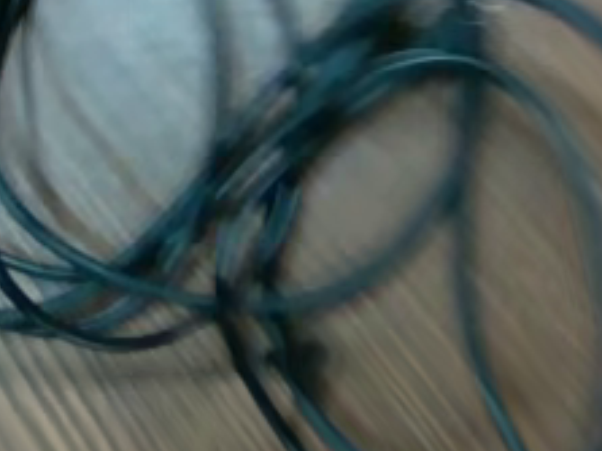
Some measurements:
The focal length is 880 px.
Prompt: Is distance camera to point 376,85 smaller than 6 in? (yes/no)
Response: no

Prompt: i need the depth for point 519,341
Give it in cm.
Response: About 20.5 cm.

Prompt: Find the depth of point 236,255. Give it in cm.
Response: Its depth is about 21.6 cm.

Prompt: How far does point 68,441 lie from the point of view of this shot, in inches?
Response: It's 8.6 in away.

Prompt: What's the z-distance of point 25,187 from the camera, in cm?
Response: 22.6 cm from the camera.

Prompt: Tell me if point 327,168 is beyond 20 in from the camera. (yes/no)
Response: no

